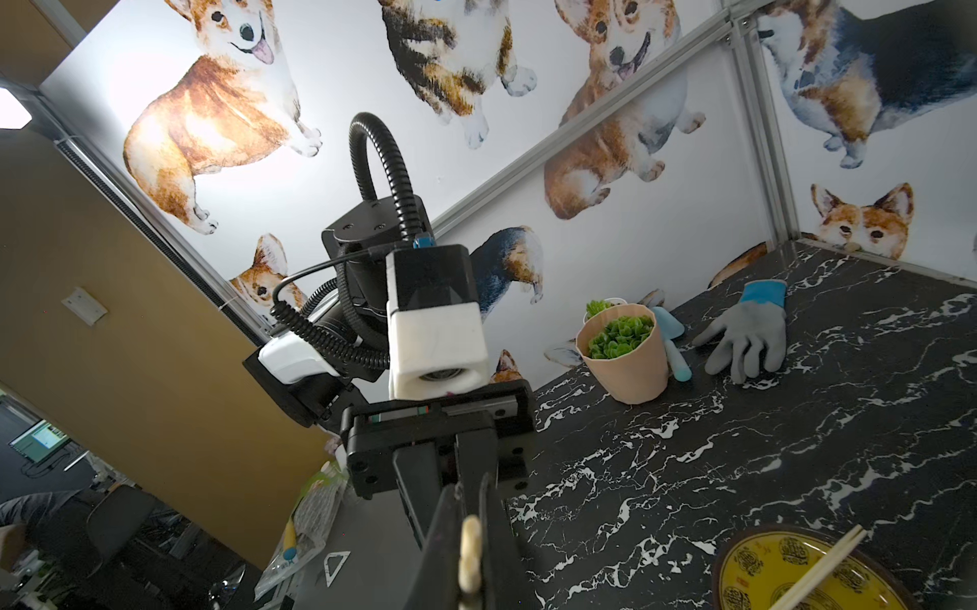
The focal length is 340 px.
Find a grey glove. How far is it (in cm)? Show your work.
Pixel: (754, 321)
Endpoints: (728, 309), (782, 362)
Size in the image = sqrt((782 - 728)^2 + (362 - 309)^2) = 76 px
Actual size ≈ 12.1 cm
Distance = focal length * actual size / size in the image = 340 * 12.1 / 76 = 54.1 cm
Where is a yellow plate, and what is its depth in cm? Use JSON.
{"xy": [768, 557], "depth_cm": 36.3}
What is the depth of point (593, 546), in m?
0.474
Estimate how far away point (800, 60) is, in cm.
52.6
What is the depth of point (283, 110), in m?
0.581
